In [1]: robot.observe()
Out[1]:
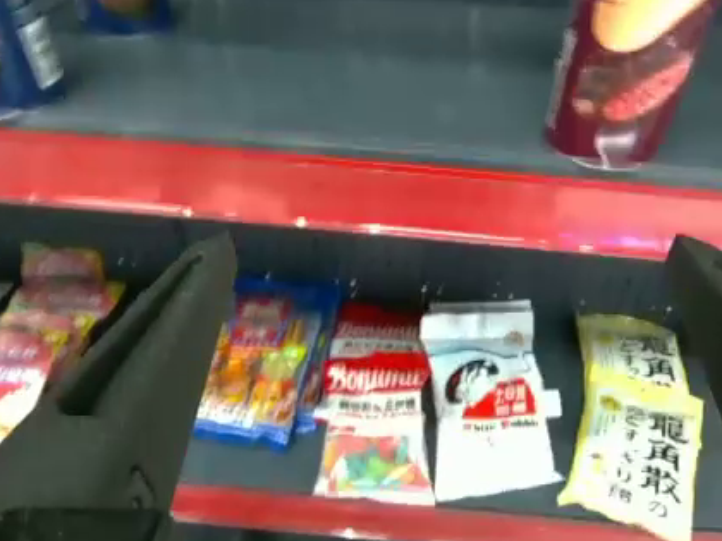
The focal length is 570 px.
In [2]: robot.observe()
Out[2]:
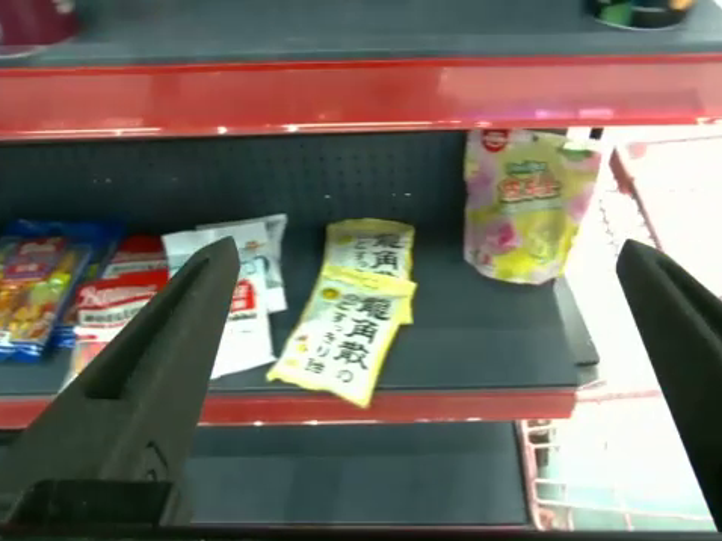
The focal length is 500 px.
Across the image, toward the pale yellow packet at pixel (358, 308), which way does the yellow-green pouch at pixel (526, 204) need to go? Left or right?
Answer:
left
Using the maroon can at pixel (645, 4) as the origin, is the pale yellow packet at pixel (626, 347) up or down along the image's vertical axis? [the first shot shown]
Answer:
down
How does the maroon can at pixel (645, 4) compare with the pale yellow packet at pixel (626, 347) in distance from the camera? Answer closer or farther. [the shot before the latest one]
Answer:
closer
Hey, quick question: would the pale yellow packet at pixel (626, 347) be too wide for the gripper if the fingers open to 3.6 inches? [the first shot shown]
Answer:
Yes.
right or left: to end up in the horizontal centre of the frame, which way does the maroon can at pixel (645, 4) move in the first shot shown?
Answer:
left
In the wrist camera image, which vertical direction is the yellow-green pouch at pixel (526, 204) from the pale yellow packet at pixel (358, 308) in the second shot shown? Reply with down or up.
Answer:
up
